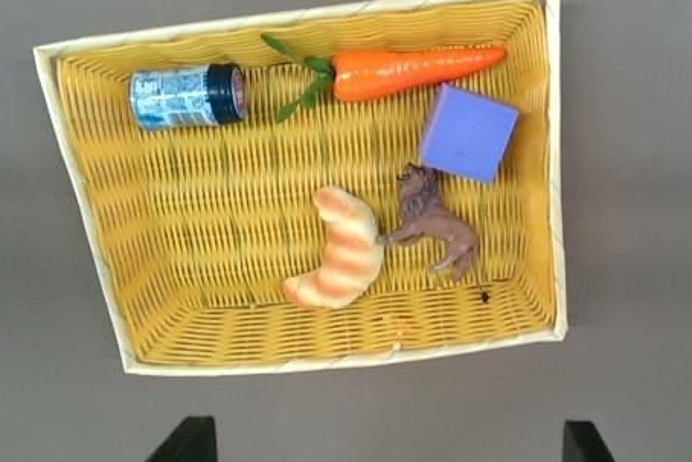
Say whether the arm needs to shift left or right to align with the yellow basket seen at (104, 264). That's left.
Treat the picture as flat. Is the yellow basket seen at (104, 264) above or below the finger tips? In the picture, the yellow basket seen at (104, 264) is above the finger tips.
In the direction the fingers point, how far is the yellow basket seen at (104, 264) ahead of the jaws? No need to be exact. 32 cm in the pointing direction.
